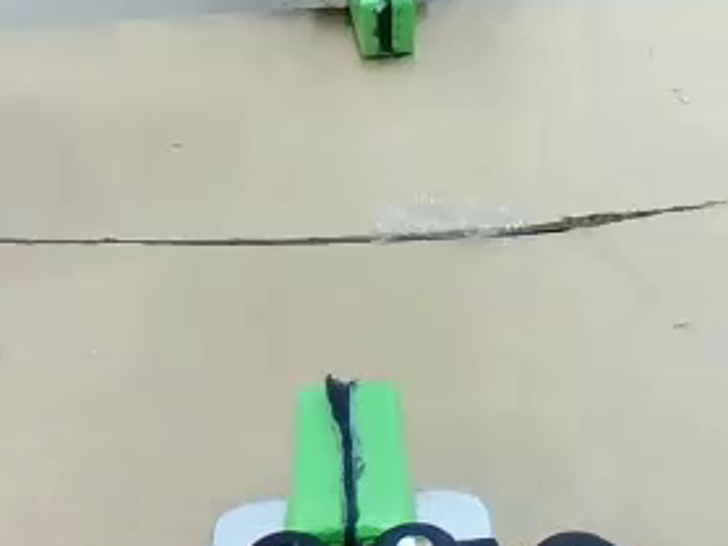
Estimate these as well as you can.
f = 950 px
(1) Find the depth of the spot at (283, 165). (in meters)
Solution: 0.245 meters.
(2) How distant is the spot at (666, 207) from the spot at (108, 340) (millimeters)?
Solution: Close to 134 millimeters.
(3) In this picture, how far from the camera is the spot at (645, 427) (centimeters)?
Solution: Depth: 16.6 centimeters.
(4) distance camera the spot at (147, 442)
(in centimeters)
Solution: The camera is 16.7 centimeters from the spot at (147, 442).
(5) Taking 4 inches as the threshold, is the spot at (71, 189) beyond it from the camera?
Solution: Yes
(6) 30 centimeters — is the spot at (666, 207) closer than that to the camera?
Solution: Yes
